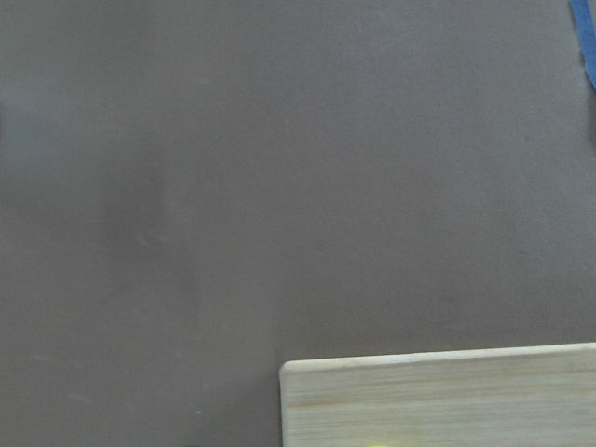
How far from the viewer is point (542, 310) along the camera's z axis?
22.4 centimetres

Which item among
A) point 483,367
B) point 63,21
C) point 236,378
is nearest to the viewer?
point 483,367

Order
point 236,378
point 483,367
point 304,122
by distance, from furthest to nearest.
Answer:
point 304,122 > point 236,378 > point 483,367

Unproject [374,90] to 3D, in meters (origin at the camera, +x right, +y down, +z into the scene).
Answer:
(0.045, -0.078, 0.254)

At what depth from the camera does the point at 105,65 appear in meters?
0.28

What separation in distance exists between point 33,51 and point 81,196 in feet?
0.36

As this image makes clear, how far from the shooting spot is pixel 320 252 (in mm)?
242

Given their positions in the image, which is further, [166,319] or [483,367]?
[166,319]

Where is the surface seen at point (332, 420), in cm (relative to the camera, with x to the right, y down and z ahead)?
(1.7, 9.7, 21.1)

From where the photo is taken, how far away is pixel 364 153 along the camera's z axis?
0.816ft

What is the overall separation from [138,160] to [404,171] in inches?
6.28

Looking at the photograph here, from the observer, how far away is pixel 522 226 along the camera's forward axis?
0.762ft

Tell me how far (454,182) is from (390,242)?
49mm

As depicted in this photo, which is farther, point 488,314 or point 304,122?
point 304,122

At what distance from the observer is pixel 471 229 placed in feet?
0.77

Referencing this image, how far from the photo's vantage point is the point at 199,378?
0.24 m

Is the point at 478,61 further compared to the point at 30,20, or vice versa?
the point at 30,20

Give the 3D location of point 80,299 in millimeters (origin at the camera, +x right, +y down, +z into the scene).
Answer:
(-128, 45, 252)

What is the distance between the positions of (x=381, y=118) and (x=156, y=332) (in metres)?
0.18

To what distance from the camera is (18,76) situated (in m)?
0.28

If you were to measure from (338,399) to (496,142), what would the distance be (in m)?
0.16

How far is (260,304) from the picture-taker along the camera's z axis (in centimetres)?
24.1

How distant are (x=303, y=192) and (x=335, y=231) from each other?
0.097ft
